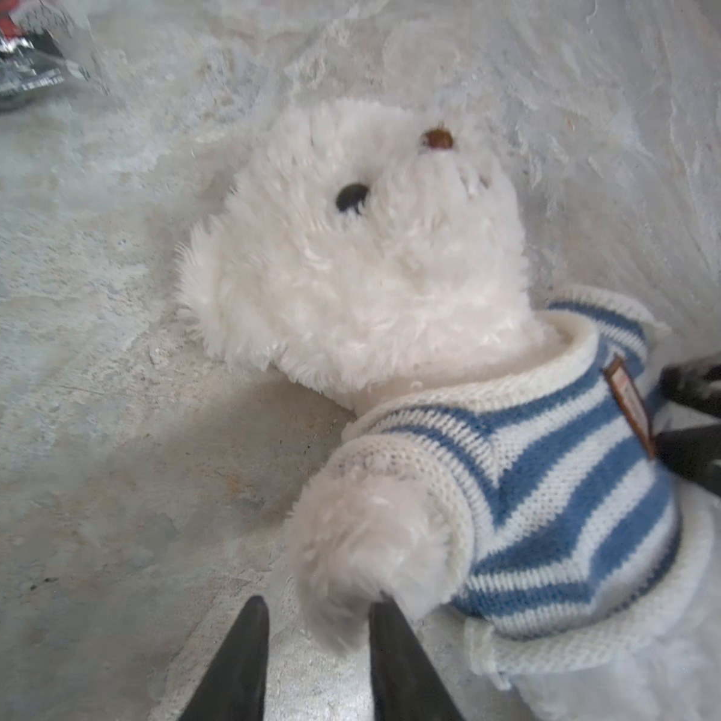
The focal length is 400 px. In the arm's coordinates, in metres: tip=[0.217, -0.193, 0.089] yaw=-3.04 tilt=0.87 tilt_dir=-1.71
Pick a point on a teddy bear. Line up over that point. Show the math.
Teddy bear: at (354, 262)
Going straight down, the gripper lands at: (258, 587)
Offset right in the picture ≈ 0.018 m
Offset up in the picture ≈ 0.104 m
Picture right, in the arm's axes = (cos(yaw), sin(yaw)) = (cos(-3.04), sin(-3.04)) = (-0.995, -0.101)
Picture up, in the arm's axes = (-sin(yaw), cos(yaw)) = (0.101, -0.995)
Move = offset right * picture right + offset up * picture up = 0.018 * (-0.995, -0.101) + 0.104 * (0.101, -0.995) = (-0.007, -0.105) m
Target = tip + move = (0.217, -0.193) + (-0.007, -0.105) = (0.210, -0.298) m
Distance to move = sqrt((-0.007)^2 + (-0.105)^2) = 0.105 m
Lined up to begin with (within 0.02 m)? 0.105 >= 0.02, so no
